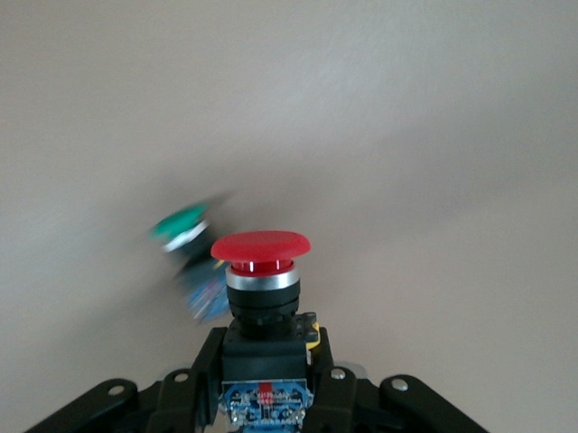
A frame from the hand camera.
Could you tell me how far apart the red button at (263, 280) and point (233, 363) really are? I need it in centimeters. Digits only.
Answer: 3.3
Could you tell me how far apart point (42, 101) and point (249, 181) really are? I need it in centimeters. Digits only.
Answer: 16.0
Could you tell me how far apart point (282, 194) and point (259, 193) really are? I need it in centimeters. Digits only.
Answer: 1.7
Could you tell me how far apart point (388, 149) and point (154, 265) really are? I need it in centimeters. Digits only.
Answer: 20.5
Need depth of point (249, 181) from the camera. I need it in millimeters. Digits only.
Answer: 267
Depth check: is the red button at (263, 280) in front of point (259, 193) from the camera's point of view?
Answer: yes
